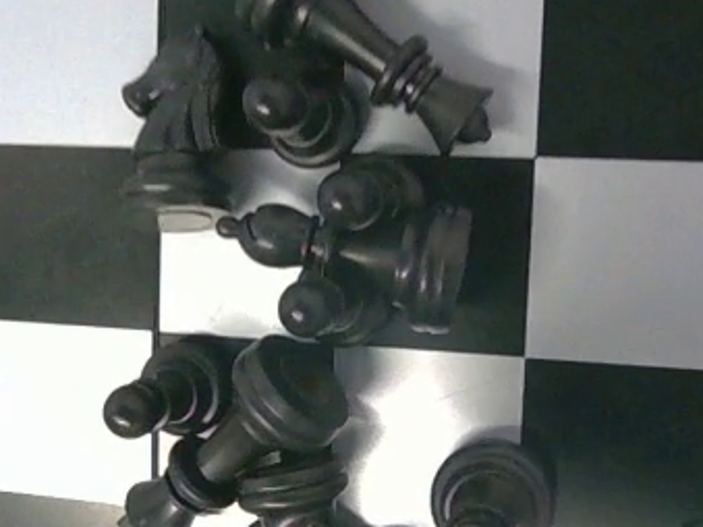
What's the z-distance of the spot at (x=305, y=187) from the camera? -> 13.6cm
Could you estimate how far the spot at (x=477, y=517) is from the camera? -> 11.6cm
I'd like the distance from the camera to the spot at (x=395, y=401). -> 13.3cm
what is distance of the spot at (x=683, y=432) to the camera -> 12.1cm
